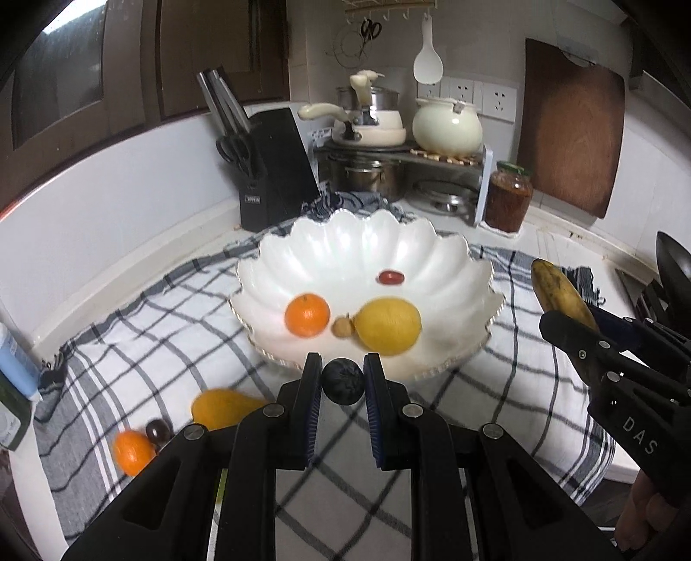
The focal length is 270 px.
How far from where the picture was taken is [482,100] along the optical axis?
45.1cm

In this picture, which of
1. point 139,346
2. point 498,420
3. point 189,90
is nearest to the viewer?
point 498,420

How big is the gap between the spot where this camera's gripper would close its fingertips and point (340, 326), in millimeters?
139

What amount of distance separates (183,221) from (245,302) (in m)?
0.305

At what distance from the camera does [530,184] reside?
1.387 ft

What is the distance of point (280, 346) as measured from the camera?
24.7 centimetres

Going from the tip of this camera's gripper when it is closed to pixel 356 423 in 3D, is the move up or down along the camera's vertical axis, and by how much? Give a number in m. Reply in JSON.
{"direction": "down", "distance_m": 0.079}

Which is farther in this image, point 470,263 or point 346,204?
point 346,204

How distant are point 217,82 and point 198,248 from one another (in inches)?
12.24

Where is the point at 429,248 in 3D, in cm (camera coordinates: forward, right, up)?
(35.4, 12.1, 6.3)

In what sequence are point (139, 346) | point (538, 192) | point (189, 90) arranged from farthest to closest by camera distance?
point (538, 192) > point (189, 90) > point (139, 346)

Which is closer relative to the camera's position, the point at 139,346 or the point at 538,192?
the point at 139,346

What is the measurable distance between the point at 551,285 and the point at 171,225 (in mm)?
540

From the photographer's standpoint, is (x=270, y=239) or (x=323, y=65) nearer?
(x=270, y=239)

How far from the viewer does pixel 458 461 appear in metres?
0.061

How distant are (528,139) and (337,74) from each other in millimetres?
514

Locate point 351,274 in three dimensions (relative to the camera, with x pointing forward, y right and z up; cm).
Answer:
(36.8, 1.3, 2.6)

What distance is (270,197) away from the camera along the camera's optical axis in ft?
1.460

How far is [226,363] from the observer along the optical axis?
10.33 inches

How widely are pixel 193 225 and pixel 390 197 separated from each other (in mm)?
429

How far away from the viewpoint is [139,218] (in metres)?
0.347

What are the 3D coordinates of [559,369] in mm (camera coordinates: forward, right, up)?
(230, 261, -92)

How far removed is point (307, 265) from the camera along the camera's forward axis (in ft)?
1.178

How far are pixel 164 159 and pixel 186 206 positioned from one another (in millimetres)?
106

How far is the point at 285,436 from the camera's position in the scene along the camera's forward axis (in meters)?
0.067

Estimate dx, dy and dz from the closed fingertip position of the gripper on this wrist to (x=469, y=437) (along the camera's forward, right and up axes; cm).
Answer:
(-6.5, 3.9, -0.9)

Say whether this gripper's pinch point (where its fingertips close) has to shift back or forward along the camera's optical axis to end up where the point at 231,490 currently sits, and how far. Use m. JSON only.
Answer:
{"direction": "back", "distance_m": 0.088}
